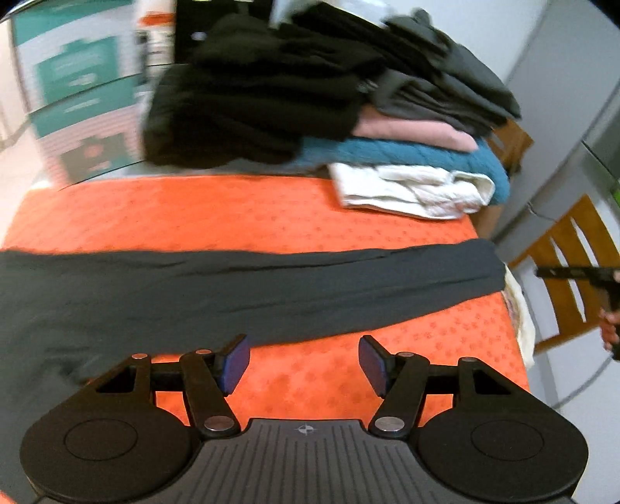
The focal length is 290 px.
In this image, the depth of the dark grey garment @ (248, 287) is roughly 313 mm.
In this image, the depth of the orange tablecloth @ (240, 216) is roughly 370 mm.
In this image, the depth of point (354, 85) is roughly 291 mm.
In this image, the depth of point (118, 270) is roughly 286 mm.
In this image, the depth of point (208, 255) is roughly 326 mm.
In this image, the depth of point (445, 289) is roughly 368 mm.
